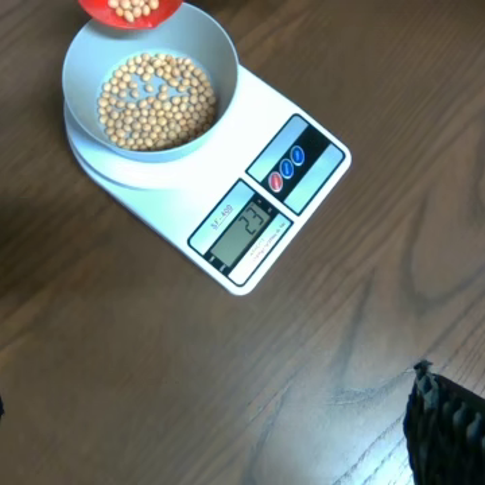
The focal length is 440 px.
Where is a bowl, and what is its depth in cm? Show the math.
Position in the image: (189, 35)
Opposite edges: (66, 102), (237, 70)
Apparent size = √((237 − 66)² + (102 − 70)²) = 174 px
Actual size ≈ 12.0 cm
Distance = focal length × actual size ÷ apparent size = 440 × 12.0 ÷ 174 = 30.3 cm
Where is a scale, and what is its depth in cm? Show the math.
Position in the image: (227, 200)
Opposite edges: (141, 218), (256, 77)
Apparent size = √((256 − 141)² + (218 − 77)²) = 182 px
Actual size ≈ 15.2 cm
Distance = focal length × actual size ÷ apparent size = 440 × 15.2 ÷ 182 = 36.7 cm
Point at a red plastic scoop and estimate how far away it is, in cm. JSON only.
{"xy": [123, 24], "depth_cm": 27.4}
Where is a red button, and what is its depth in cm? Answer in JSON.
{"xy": [275, 179], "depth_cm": 34.9}
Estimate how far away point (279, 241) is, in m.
0.341
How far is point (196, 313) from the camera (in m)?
0.344
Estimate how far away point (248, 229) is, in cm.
34.1
